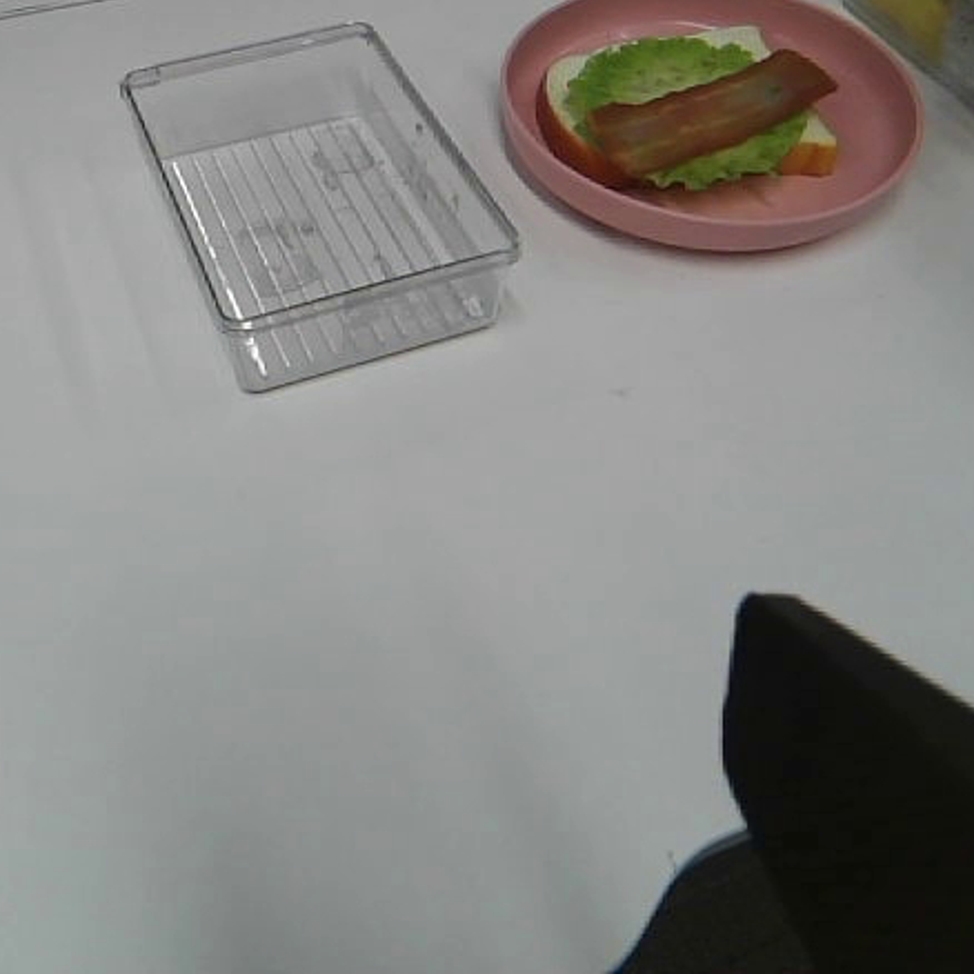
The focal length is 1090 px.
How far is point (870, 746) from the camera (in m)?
0.092
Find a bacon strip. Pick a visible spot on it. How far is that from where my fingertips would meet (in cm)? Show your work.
Where the fingertips would meet: pixel (351, 680), depth ≈ 12.1 cm
Bacon strip: pixel (645, 138), depth ≈ 53.0 cm
Ahead = object depth − fingertip depth = 53.0 − 12.1 = 40.9 cm
Right of the fingertips ≈ 14.2 cm
Down from the fingertips ≈ -15.3 cm
Straight-line distance = √(ahead² + right² + down²) = √(40.9² + 14.2² + (-15.3)²) = 45.9 cm
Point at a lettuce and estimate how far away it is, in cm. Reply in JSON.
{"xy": [639, 72], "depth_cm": 57.7}
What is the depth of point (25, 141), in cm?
58.7
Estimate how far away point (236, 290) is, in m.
0.514
